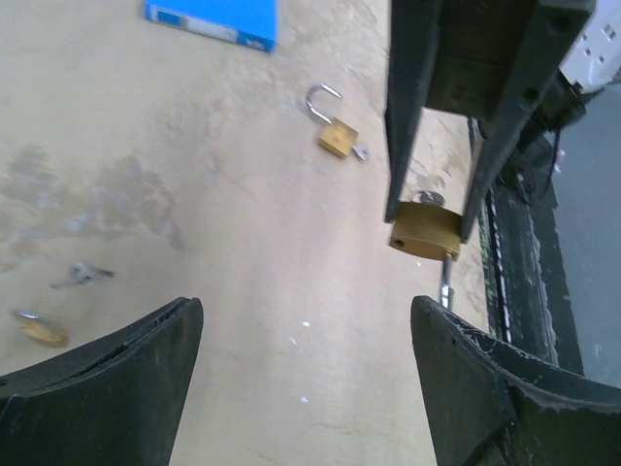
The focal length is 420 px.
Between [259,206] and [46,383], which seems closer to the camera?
[46,383]

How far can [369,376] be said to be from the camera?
41.9 centimetres

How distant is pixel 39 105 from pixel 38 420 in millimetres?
457

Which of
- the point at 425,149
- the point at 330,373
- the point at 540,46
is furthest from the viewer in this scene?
the point at 425,149

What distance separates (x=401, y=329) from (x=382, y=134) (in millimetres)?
271

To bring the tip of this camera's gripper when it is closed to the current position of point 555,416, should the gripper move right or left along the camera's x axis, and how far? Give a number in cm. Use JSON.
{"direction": "right", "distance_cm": 3.5}

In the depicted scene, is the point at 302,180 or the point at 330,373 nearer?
the point at 330,373

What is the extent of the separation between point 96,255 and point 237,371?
0.17 meters

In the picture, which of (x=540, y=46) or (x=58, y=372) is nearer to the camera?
(x=58, y=372)

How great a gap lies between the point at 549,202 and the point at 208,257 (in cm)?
51.7

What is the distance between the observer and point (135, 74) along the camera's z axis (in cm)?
48.1

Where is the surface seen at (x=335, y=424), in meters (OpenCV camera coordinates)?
(0.023, 0.180, 0.387)

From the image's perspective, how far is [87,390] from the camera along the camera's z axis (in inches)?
3.07

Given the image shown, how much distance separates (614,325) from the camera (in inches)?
21.94

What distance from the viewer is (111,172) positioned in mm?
422

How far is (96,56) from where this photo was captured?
473mm

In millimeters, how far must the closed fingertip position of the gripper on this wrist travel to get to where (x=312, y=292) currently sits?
293

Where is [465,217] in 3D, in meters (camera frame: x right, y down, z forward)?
(0.083, -0.008, 0.219)

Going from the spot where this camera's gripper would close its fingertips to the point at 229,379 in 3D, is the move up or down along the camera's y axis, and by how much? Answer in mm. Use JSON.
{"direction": "down", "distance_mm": 104}

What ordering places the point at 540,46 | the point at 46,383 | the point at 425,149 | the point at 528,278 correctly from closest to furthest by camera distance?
the point at 46,383 < the point at 540,46 < the point at 528,278 < the point at 425,149

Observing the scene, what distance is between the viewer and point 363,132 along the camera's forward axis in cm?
56.4

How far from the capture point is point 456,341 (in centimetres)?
9.7

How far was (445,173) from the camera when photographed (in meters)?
0.58

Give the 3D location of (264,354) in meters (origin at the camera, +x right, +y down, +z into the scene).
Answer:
(-0.043, 0.115, 0.393)

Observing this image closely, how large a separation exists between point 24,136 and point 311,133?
12.00 inches

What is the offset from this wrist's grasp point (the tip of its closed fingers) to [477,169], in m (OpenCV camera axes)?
(0.087, -0.058, 0.059)

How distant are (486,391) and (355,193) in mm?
444
